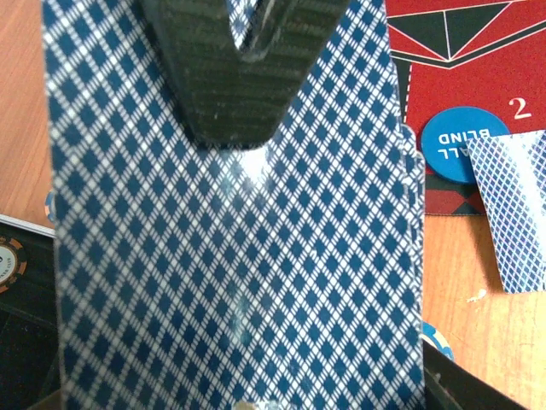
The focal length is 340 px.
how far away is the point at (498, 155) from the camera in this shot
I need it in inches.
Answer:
Approx. 7.2 in.
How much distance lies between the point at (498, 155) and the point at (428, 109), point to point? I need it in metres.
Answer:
Approx. 0.048 m.
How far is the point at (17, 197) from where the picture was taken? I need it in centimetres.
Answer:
Approx. 25.8 cm.
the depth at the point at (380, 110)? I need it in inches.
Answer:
Approx. 2.6 in.
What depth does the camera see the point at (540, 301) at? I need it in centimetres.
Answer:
Approx. 16.6 cm.
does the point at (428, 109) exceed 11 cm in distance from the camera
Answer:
Yes.
